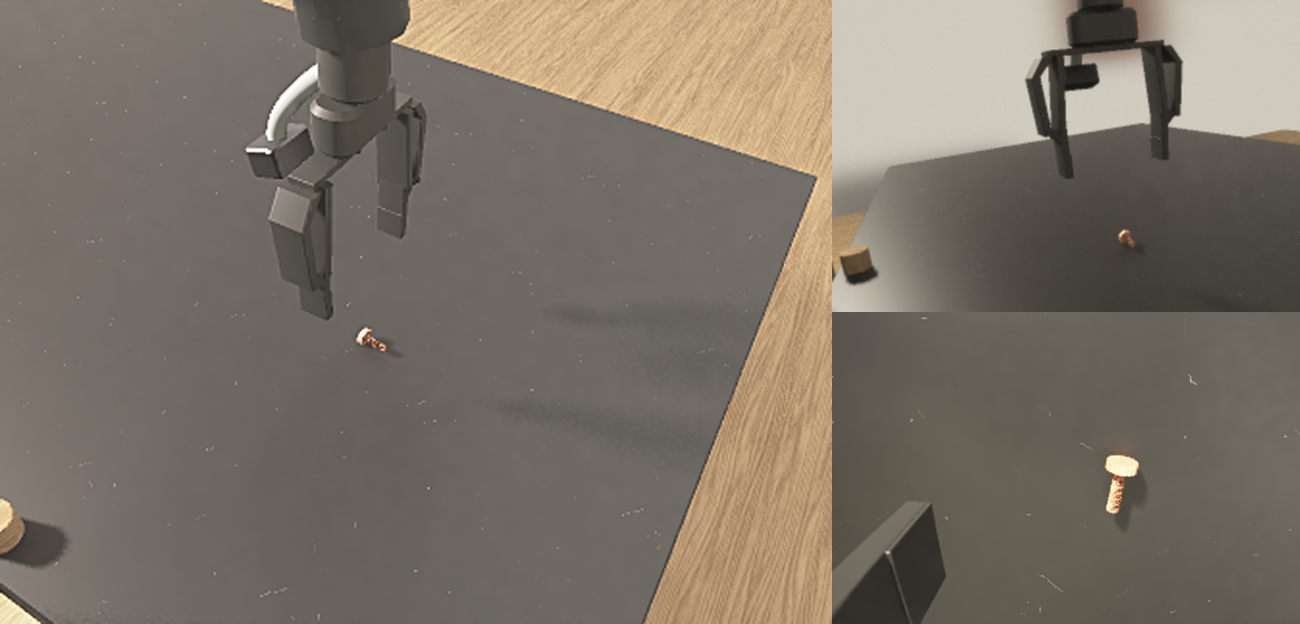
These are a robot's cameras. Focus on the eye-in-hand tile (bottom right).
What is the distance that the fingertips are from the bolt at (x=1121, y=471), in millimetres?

around 72 mm

